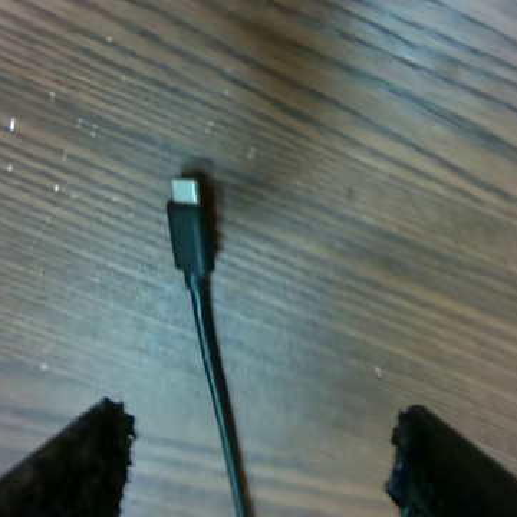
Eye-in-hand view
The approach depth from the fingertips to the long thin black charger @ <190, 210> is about 5 centimeters.
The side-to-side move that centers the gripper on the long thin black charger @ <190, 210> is 2 centimeters left.
